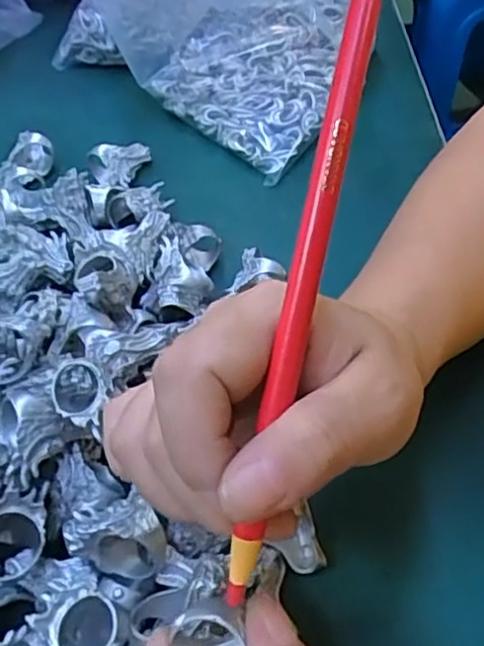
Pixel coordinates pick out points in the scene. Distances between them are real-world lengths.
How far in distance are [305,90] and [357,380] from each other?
10.96 inches

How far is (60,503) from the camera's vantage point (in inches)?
10.44

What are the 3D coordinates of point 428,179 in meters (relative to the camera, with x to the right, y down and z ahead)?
(0.093, -0.072, 0.311)

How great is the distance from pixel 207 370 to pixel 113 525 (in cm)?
10.7

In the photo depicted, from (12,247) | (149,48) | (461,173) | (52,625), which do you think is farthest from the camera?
(149,48)

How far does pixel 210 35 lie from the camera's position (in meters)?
0.437

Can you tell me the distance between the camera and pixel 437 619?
0.849 feet

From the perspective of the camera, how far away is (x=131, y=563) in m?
0.254

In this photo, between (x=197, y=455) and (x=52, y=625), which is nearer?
(x=197, y=455)

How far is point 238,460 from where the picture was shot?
0.164 m

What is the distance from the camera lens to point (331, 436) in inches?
6.49

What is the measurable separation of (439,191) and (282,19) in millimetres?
205

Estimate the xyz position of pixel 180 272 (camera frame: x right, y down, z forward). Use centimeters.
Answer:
(-3.0, -2.5, 32.2)

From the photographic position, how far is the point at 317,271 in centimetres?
17.6

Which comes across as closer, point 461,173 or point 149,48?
point 461,173

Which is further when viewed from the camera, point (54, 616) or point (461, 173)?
point (461, 173)

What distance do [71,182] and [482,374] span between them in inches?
9.68

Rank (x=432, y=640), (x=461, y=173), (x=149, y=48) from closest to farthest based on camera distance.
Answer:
(x=432, y=640) < (x=461, y=173) < (x=149, y=48)

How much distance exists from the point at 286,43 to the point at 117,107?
0.412ft

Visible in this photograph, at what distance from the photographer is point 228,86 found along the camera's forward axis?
1.348 ft

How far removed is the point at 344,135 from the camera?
17.3 centimetres

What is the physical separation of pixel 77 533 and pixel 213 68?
300 mm

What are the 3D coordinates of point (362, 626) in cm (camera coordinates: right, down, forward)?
(4.9, 12.1, 26.1)
